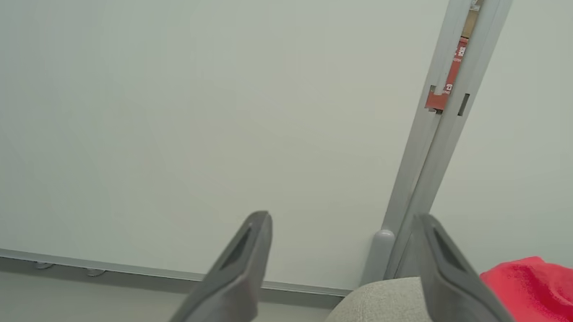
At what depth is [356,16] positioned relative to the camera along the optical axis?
50.5cm

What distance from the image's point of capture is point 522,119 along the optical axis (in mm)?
527

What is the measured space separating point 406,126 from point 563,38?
246mm

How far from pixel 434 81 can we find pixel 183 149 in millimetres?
402

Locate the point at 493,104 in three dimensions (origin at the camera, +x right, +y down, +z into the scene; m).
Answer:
(0.315, -0.089, 0.524)

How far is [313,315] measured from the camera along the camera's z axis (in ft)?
2.36

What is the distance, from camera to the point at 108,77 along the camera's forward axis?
0.57m

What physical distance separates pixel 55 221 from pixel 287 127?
45.6 cm

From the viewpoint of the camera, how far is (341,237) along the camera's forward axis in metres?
0.64

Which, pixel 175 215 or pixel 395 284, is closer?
pixel 395 284

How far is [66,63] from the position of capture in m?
0.56

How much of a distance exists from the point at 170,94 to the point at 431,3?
0.39 m

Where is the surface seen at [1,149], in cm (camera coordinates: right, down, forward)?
(-45.9, -1.7, 62.2)

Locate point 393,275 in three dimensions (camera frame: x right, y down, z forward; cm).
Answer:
(20.8, 22.1, 64.6)

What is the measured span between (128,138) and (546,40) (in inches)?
25.09

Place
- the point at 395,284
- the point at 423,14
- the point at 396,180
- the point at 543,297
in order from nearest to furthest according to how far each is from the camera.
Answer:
1. the point at 543,297
2. the point at 395,284
3. the point at 423,14
4. the point at 396,180

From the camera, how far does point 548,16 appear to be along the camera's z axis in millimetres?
473

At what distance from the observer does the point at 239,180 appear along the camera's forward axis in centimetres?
61.1

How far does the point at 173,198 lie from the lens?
63.3cm

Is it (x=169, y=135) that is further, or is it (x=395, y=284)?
(x=169, y=135)

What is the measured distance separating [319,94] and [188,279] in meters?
0.44

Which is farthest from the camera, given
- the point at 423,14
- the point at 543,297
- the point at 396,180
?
the point at 396,180
